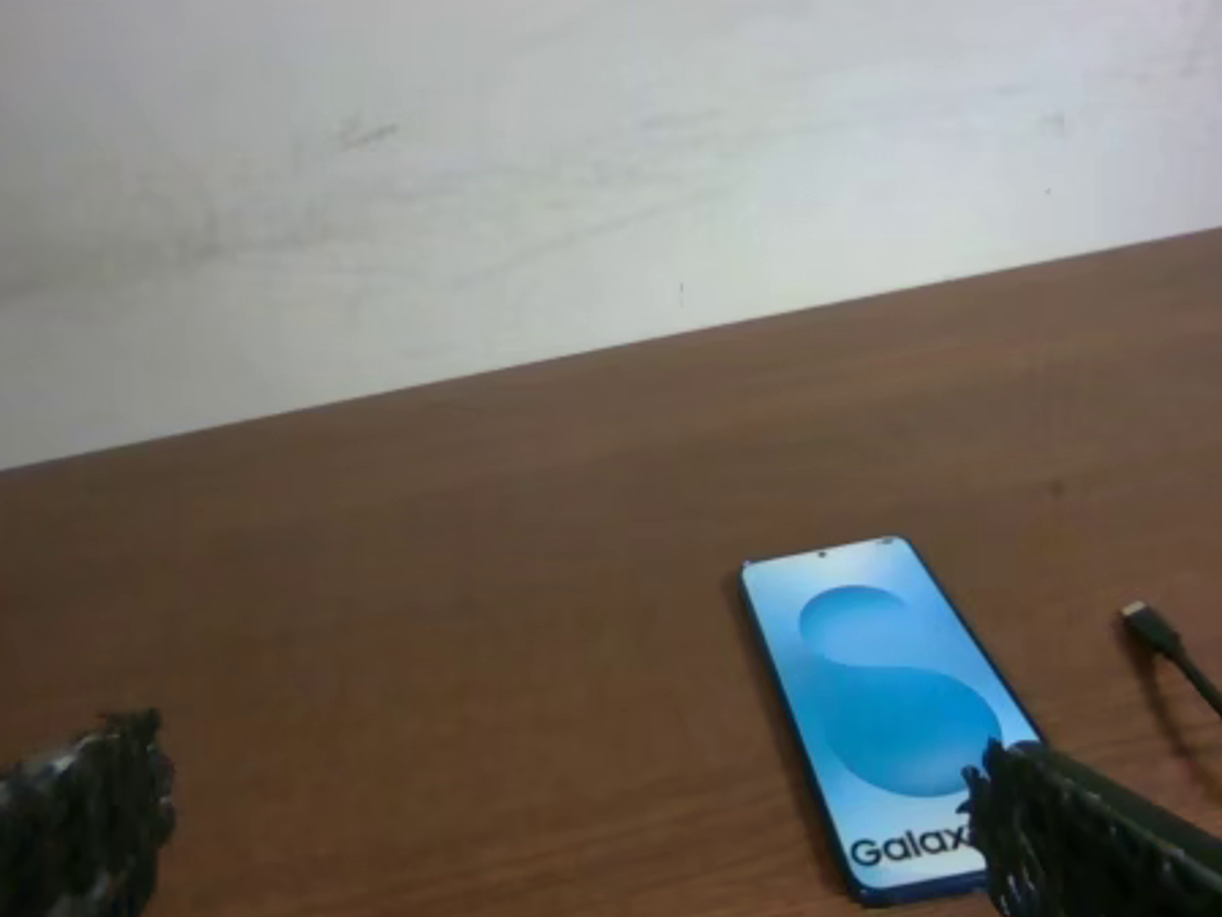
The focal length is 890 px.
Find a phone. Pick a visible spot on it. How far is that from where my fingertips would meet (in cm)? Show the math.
Where the fingertips would meet: at (578, 781), depth ≈ 9.5 cm
Phone: at (902, 703), depth ≈ 30.4 cm
Ahead = object depth − fingertip depth = 30.4 − 9.5 = 20.9 cm
Right of the fingertips ≈ 11.0 cm
Down from the fingertips ≈ 4.7 cm
Total distance = √(ahead² + right² + down²) = √(20.9² + 11.0² + 4.7²) = 24.1 cm
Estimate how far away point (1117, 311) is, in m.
0.553
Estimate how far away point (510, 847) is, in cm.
29.0
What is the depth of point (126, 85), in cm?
51.6
